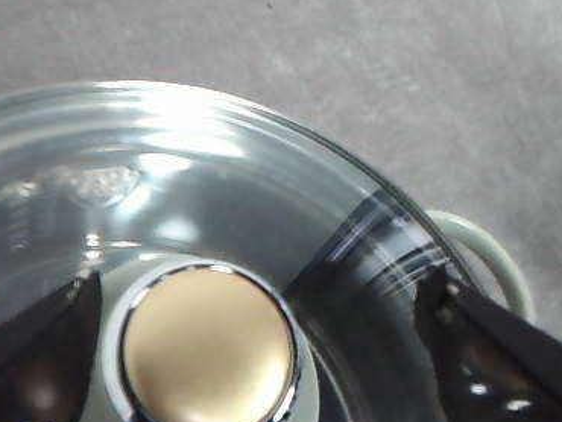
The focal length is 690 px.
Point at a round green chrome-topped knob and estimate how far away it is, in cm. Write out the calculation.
Position in the image: (208, 354)
Edges: (144, 294), (268, 417)
Span in the image = √((268 - 144)² + (417 - 294)²) = 175 px
Actual span ≈ 3.9 cm
Distance = focal length · actual span / span in the image = 690 · 3.9 / 175 = 15.4 cm
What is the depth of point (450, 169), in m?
0.47
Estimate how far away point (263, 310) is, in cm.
16.4
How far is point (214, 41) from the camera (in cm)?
47.7
